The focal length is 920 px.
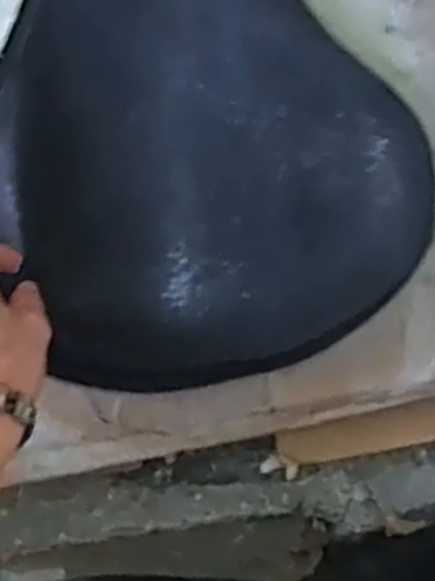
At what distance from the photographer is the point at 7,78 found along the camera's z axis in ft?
2.168

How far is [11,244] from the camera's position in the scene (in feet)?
2.053

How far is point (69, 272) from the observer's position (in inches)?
25.46

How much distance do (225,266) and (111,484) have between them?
0.186 metres

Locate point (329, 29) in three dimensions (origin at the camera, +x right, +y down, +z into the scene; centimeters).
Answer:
(8.2, -19.4, 69.3)

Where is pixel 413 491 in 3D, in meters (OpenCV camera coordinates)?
(0.147, 0.151, 0.699)

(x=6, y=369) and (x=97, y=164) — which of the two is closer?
(x=6, y=369)

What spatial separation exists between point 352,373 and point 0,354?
26.4 cm

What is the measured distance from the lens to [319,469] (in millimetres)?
699

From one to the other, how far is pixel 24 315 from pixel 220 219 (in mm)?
169

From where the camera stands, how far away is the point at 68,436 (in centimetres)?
65.8

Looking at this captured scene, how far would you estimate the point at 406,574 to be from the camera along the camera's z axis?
4.442 feet

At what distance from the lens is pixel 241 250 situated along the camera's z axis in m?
0.658

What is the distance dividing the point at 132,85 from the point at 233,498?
1.035 feet

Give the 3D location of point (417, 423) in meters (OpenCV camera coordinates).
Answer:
(0.147, 0.098, 0.687)

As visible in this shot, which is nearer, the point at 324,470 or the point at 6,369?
the point at 6,369

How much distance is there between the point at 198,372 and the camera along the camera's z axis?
0.661 metres

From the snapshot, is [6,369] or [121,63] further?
[121,63]

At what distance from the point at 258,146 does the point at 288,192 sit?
39 mm

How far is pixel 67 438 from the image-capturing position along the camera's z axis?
658mm

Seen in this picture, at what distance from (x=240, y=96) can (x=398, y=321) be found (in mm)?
197
